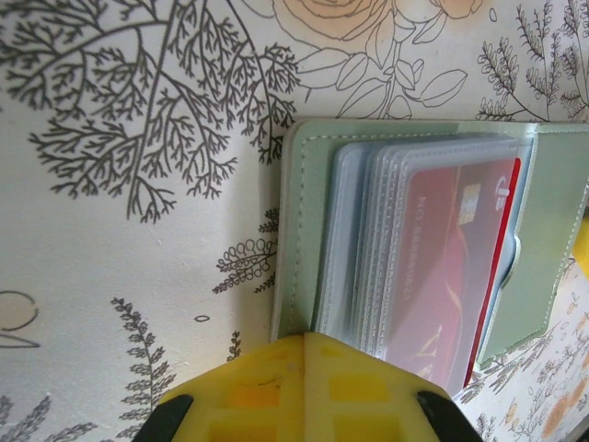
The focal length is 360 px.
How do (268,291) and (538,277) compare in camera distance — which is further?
(538,277)

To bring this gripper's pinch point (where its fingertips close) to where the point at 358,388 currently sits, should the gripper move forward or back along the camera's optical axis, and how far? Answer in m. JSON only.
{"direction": "back", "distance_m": 0.021}

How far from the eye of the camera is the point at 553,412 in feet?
0.91

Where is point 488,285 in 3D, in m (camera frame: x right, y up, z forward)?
(0.073, -0.024, 0.136)

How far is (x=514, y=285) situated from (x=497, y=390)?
77mm

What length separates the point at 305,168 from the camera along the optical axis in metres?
0.08

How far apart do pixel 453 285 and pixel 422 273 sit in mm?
20

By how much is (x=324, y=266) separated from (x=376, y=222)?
0.02 metres

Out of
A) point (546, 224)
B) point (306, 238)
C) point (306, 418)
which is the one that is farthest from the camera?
point (546, 224)

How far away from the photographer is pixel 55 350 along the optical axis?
63mm

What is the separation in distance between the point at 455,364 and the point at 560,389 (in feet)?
0.70

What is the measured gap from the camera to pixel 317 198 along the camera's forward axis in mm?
81

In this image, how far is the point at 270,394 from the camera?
7.0cm

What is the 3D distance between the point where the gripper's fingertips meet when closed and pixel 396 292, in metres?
0.03

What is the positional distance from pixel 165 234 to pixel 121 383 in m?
0.03

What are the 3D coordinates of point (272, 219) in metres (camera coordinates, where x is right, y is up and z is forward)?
(-0.006, 0.000, 0.081)

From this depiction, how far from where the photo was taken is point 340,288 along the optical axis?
0.301 ft

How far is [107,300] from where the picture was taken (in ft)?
0.21

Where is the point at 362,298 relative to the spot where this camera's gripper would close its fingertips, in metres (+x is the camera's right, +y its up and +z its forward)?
(0.015, 0.014, 0.000)

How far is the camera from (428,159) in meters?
0.09

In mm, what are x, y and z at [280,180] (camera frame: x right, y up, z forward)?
(-4, 9, 79)

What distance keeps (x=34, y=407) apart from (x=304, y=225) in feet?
0.20

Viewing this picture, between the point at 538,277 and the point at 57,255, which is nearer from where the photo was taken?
the point at 57,255

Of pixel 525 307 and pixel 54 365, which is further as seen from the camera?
pixel 525 307

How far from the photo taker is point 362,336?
9.6 centimetres

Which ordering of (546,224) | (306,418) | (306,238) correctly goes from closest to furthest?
(306,418), (306,238), (546,224)

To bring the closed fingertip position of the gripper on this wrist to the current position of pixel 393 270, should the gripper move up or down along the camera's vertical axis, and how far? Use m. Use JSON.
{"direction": "up", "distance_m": 0.022}
